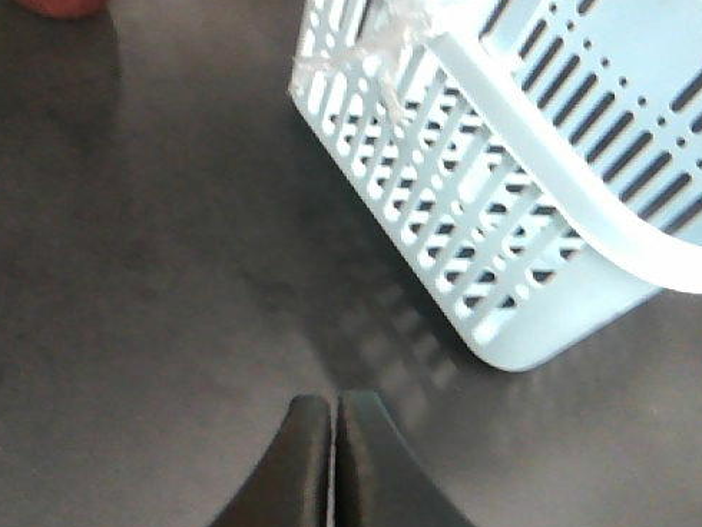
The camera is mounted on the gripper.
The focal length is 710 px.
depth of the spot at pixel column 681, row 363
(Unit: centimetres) 43
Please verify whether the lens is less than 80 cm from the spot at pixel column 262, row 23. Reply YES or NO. YES
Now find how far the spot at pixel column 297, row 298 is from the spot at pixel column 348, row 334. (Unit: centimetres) 3
